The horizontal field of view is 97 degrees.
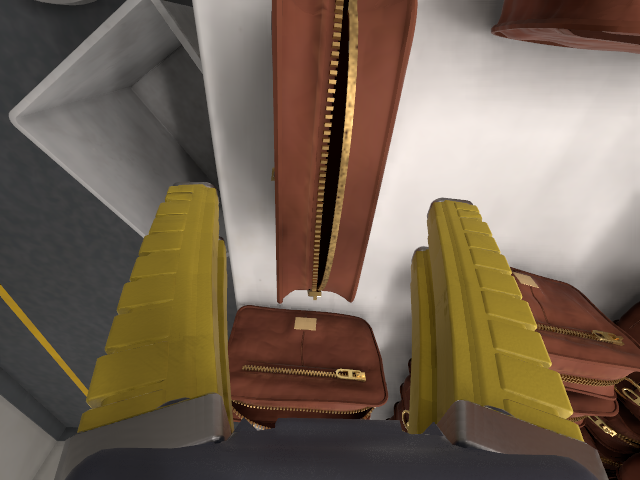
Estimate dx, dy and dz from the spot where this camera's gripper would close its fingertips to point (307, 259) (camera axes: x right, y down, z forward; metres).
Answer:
(-0.009, 0.017, 0.030)

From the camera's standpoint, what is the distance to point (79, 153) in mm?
646

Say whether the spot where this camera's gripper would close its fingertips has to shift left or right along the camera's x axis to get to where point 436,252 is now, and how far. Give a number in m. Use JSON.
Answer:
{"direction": "right", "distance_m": 0.044}

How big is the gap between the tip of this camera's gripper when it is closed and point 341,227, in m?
0.019

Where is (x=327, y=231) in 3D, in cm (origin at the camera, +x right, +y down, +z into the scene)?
(0.8, -0.9, 29.4)

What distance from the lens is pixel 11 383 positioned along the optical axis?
75.61 inches

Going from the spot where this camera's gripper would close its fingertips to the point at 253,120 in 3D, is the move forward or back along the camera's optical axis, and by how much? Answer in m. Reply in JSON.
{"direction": "forward", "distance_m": 0.096}

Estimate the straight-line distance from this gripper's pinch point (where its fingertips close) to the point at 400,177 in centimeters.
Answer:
15.9

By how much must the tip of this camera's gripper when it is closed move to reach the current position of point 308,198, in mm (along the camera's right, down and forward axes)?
(-8, -17, 3)

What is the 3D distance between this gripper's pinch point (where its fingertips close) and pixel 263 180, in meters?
0.150

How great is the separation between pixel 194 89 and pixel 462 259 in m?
1.031

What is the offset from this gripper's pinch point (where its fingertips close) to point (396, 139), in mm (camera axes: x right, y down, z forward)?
(67, -85, 106)

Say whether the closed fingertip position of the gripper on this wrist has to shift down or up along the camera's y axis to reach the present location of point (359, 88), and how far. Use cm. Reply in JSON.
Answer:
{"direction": "up", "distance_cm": 6.0}

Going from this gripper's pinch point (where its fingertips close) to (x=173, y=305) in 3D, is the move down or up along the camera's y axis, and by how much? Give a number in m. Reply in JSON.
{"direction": "down", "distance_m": 0.022}

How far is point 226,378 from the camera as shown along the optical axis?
0.297 feet

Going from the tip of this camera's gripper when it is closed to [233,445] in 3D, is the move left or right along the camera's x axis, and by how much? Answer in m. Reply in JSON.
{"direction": "left", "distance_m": 0.017}

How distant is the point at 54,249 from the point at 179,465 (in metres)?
1.700

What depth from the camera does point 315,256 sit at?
17.4cm

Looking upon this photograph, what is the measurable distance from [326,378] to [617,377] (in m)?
0.276

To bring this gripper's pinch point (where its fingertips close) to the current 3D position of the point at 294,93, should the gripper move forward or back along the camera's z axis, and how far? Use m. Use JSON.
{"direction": "back", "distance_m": 0.023}
